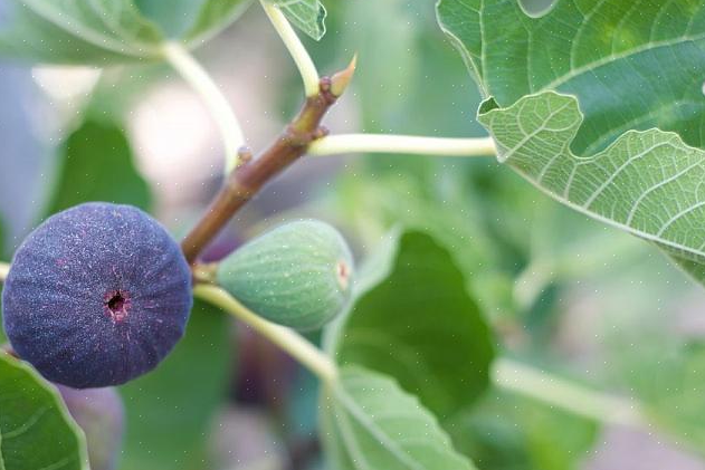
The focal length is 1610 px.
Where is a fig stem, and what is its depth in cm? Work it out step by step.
Location: (262, 169)
Opposite edges: (183, 251), (353, 64)
Size in the image = √((353 - 183)² + (251 - 64)²) = 253 px
Physical size ≈ 6.5 cm
Distance from the camera = focal length × physical size / size in the image = 1610 × 6.5 / 253 = 41.4 cm
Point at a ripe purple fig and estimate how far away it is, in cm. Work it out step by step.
Location: (96, 296)
Opposite edges: (16, 352), (177, 242)
Size in the image = √((177 - 16)² + (352 - 242)²) = 195 px
Physical size ≈ 4.6 cm
Distance from the camera = focal length × physical size / size in the image = 1610 × 4.6 / 195 = 38.0 cm
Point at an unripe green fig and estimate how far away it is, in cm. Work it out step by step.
Location: (292, 275)
Opposite edges: (216, 277), (351, 271)
Size in the image = √((351 - 216)² + (277 - 271)²) = 135 px
Physical size ≈ 3.4 cm
Distance from the camera = focal length × physical size / size in the image = 1610 × 3.4 / 135 = 40.5 cm
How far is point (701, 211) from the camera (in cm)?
38.7
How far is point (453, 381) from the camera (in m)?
0.54
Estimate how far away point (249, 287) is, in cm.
41.1
